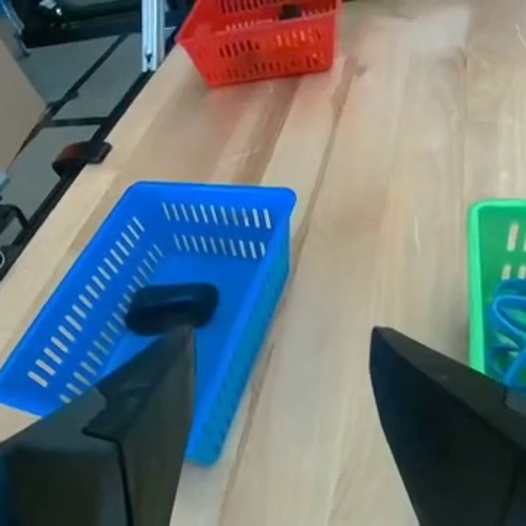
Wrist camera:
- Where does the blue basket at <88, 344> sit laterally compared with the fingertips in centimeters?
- 9.8 centimeters left
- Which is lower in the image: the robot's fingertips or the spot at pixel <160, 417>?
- the spot at pixel <160, 417>
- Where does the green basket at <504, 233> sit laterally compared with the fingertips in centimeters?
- 11.4 centimeters right
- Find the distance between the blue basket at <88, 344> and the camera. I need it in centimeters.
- 27.1 centimeters
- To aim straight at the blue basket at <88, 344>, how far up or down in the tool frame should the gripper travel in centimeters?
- 8.4 centimeters down
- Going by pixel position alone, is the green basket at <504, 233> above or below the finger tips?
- above
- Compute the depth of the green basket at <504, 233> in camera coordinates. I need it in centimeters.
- 22.1 centimeters
